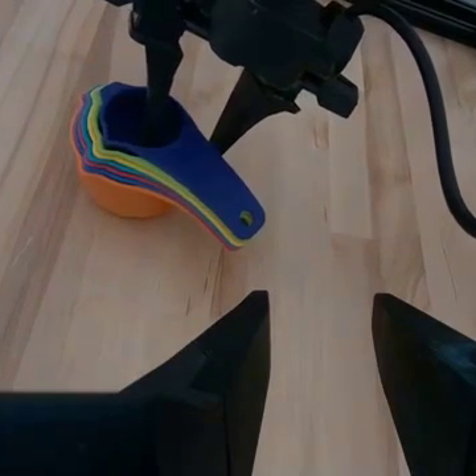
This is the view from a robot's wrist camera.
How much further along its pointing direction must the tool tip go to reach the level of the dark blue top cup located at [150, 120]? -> 193 mm.
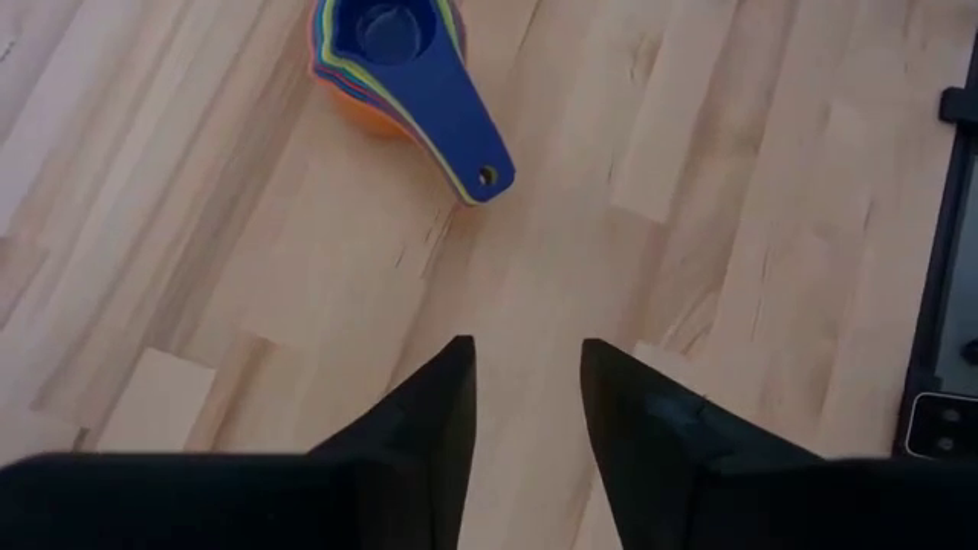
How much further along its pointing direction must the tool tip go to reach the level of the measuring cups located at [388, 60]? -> 180 mm.
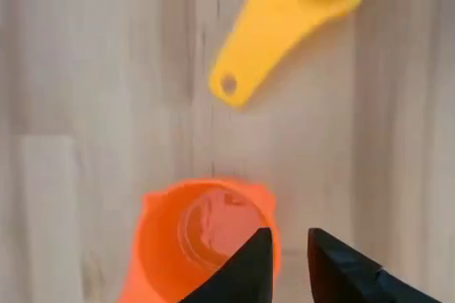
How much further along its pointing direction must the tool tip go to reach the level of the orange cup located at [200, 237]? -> 113 mm.
